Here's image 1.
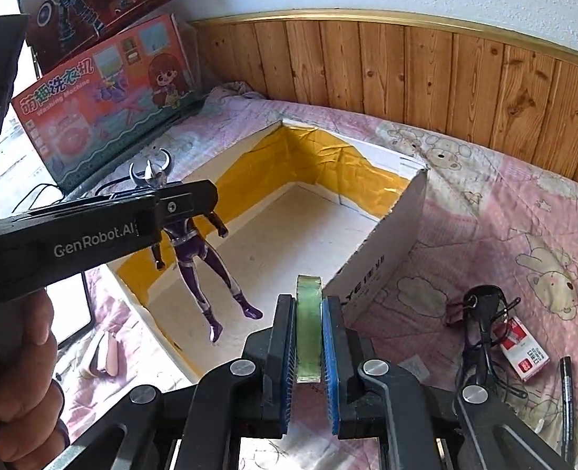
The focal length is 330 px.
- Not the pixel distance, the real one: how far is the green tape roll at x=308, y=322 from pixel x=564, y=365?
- Straight line: 32.5 cm.
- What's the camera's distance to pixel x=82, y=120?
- Approximately 64.1 cm.
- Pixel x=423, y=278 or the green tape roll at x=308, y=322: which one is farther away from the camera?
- Pixel x=423, y=278.
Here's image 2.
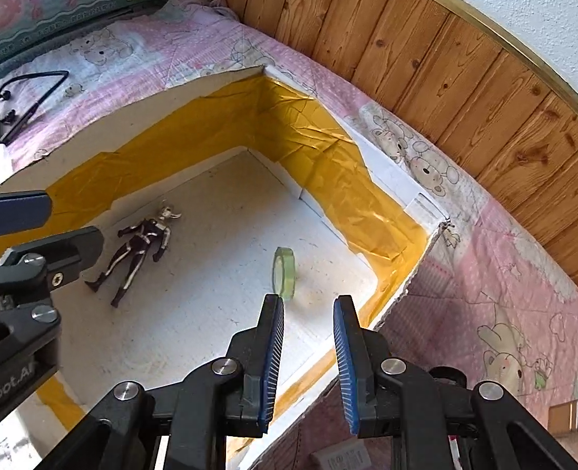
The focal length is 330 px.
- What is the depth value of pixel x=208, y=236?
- 30.7 cm, roughly.
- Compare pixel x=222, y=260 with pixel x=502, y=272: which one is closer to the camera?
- Pixel x=222, y=260 is closer.
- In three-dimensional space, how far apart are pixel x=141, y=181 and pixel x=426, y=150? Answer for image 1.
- Around 50.2 cm, point to point.
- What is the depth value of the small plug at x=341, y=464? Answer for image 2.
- Its depth is about 20.9 cm.
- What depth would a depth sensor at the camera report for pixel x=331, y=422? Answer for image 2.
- It's about 24.4 cm away.
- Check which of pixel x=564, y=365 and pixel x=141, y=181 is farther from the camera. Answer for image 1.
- Pixel x=564, y=365 is more distant.
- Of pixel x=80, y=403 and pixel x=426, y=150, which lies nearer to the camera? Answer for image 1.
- It's pixel x=80, y=403.
